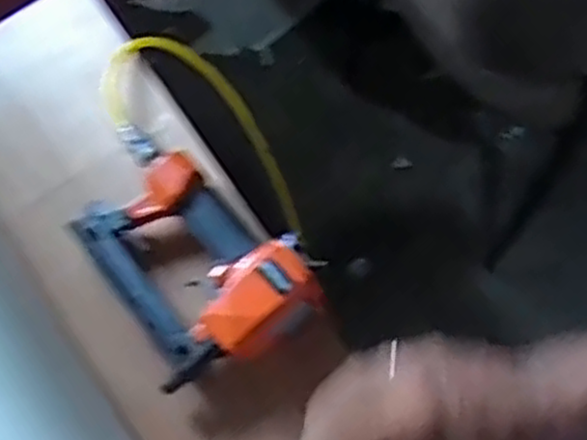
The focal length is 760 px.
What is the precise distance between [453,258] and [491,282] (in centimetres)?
8.1

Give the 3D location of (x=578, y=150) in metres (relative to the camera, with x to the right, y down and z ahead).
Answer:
(0.471, -0.116, 1.254)

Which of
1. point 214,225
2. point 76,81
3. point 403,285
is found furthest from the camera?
point 403,285

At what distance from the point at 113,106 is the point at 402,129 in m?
0.776

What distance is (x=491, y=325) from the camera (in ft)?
4.464

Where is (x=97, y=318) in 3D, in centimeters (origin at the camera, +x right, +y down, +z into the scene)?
(-17.3, 8.7, 66.3)

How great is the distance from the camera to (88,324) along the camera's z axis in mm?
662

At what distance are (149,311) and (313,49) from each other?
105.5 cm

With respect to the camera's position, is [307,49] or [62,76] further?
[307,49]

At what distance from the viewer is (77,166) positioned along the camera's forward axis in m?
0.724

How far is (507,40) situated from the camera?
0.826 m

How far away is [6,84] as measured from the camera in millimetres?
779

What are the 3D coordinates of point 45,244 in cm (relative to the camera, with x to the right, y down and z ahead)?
(-22.6, 2.2, 68.7)

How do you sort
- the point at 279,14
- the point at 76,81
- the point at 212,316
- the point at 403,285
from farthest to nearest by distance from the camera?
the point at 279,14 > the point at 403,285 > the point at 76,81 > the point at 212,316

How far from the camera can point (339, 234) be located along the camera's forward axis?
1474 millimetres

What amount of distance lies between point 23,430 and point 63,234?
0.878 ft

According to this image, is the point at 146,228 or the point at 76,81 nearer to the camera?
the point at 146,228

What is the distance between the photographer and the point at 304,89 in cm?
163.4

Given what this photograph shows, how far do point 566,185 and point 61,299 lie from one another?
90.0 centimetres

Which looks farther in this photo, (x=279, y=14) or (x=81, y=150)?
(x=279, y=14)

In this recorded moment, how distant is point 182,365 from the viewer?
24.05 inches

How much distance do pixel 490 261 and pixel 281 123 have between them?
0.574 m

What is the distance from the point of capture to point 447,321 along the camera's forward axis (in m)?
1.397
